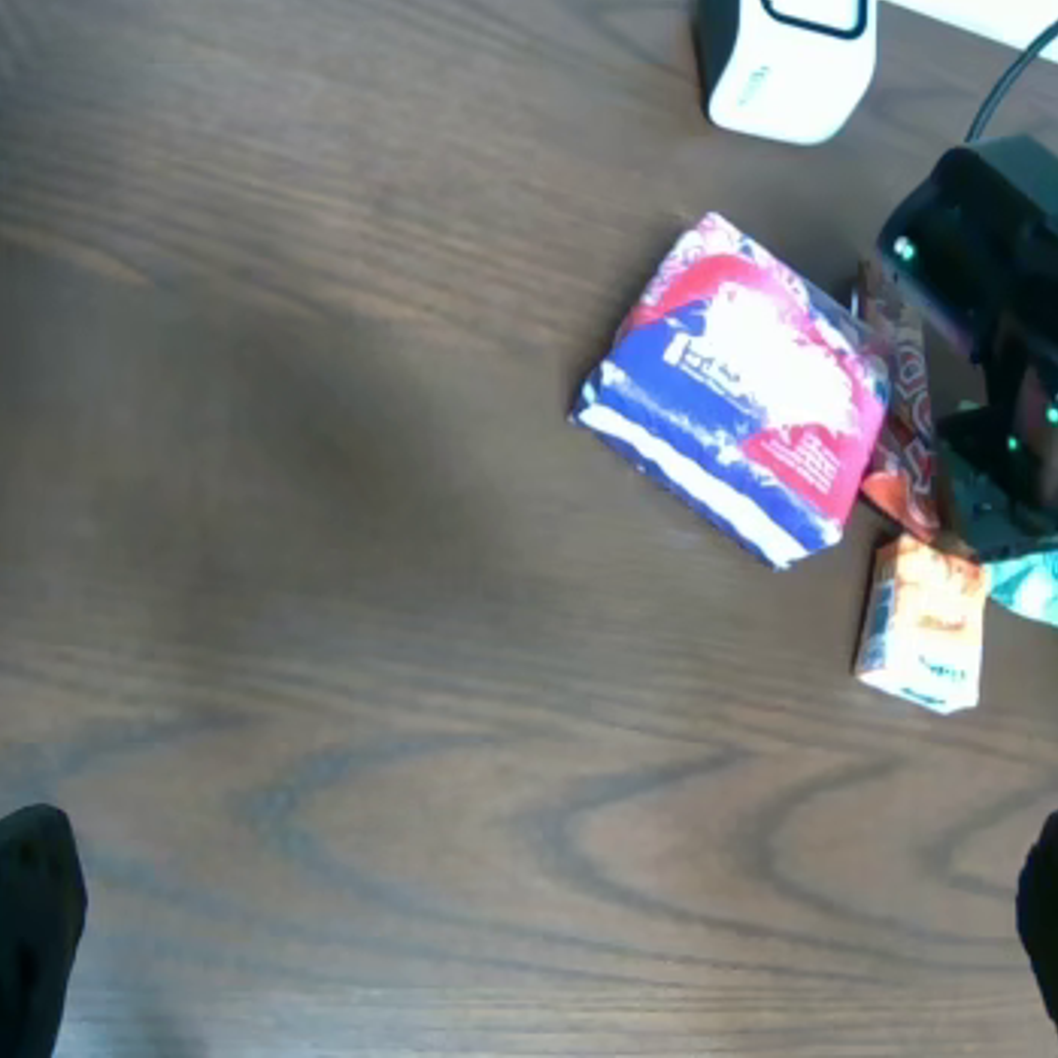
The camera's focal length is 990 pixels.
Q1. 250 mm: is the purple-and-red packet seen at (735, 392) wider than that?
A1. no

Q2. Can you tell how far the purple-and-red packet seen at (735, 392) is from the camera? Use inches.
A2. 18.2 in

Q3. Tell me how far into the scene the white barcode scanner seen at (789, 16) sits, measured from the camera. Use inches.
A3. 20.6 in

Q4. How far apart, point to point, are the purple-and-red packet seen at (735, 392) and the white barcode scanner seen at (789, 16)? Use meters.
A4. 0.223 m

